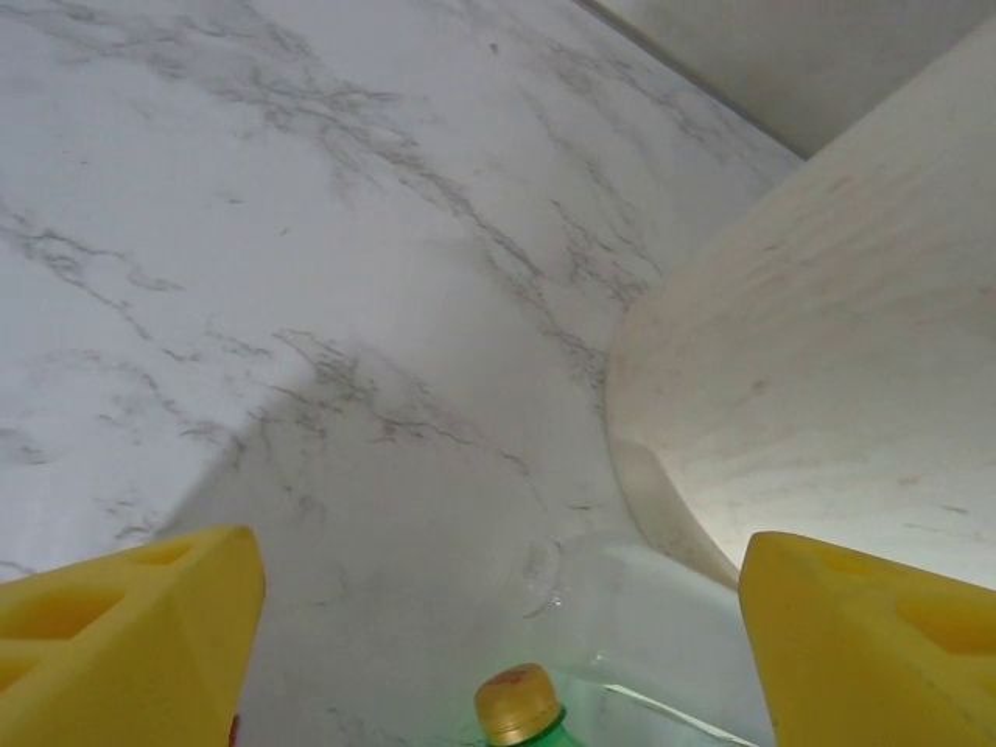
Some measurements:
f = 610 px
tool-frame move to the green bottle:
Right: 0.7 cm, down: 14.0 cm, forward: 6.0 cm.
